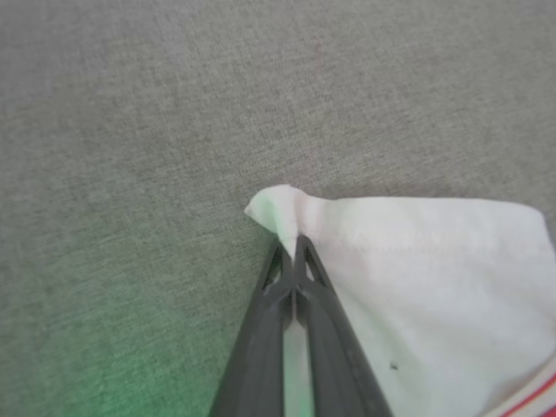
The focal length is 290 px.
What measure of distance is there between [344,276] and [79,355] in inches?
3.64

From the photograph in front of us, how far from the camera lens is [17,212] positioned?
0.323 ft

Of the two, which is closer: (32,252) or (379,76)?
(32,252)

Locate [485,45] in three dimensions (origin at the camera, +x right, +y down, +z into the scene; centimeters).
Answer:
(11.0, -8.6, 14.0)

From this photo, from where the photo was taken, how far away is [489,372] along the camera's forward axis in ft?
0.361

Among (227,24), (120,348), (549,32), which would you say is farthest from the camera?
(549,32)

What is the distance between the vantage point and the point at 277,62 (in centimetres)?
12.1

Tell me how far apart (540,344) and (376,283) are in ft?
0.260

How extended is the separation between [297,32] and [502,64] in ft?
0.362

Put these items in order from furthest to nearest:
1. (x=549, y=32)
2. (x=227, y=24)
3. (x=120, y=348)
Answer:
(x=549, y=32) > (x=227, y=24) > (x=120, y=348)

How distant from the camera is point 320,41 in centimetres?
12.6

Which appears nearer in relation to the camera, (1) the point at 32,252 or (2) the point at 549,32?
(1) the point at 32,252

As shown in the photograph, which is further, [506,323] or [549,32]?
[549,32]

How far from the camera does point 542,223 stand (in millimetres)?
120

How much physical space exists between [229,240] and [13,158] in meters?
0.080

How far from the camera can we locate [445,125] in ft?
0.415

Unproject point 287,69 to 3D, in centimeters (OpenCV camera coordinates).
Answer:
(0.4, -5.9, 12.1)

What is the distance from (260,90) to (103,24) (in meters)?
0.068

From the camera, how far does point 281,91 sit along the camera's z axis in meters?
0.118

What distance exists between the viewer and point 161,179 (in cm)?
10.6

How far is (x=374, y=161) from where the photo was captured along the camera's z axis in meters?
0.119

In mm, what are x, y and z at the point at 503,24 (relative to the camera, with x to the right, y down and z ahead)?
(126, -103, 146)
